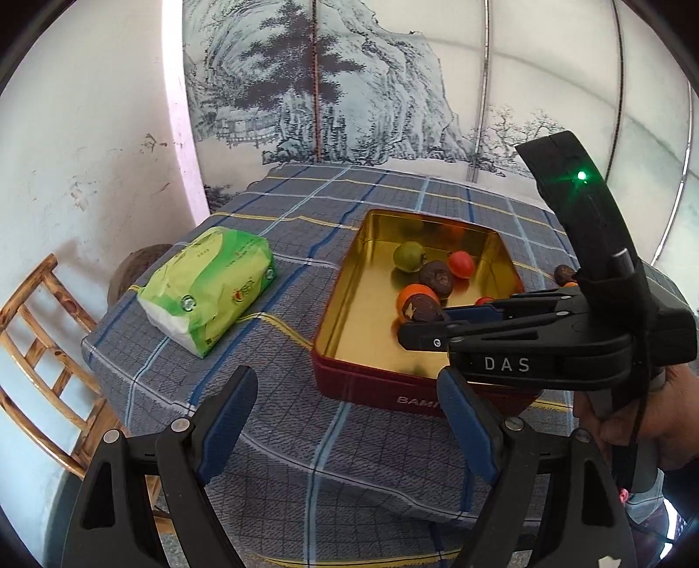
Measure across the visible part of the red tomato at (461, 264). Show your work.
Real span ≈ 3.4 cm
Edge pixels: (455, 251), (468, 278)
Span in the image = √((468 − 455)² + (278 − 251)²) = 30 px
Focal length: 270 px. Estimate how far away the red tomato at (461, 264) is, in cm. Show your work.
Distance = focal length × real span / span in the image = 270 × 3.4 / 30 = 30.6 cm
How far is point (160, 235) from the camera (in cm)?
82.7
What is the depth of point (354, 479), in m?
0.144
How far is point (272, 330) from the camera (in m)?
0.228
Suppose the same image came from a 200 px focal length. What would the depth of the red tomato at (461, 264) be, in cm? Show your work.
Distance = focal length × real span / span in the image = 200 × 3.4 / 30 = 22.7 cm
